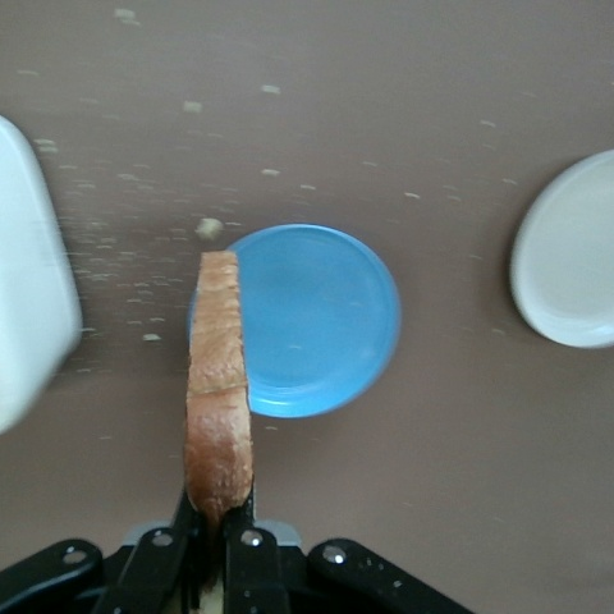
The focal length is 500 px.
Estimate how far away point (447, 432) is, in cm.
56.5
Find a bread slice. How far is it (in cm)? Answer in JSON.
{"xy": [218, 461], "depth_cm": 12.6}
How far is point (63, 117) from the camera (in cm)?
41.7
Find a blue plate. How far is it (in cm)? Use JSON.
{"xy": [317, 293], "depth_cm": 48.6}
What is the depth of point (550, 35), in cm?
43.2
